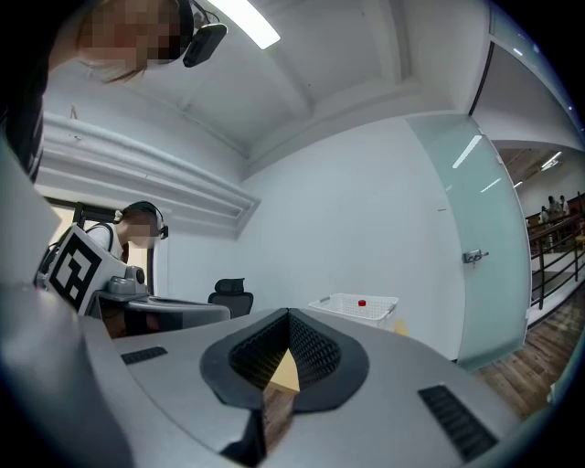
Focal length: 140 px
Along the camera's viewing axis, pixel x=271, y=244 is one hundred fifty-eight centimetres out.
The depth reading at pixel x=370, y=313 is sixty-one centimetres.
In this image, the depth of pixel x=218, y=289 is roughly one hundred twenty-six centimetres.
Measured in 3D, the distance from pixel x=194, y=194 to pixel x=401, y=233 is two hundred seven centimetres.
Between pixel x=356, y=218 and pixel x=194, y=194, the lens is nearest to pixel x=356, y=218.
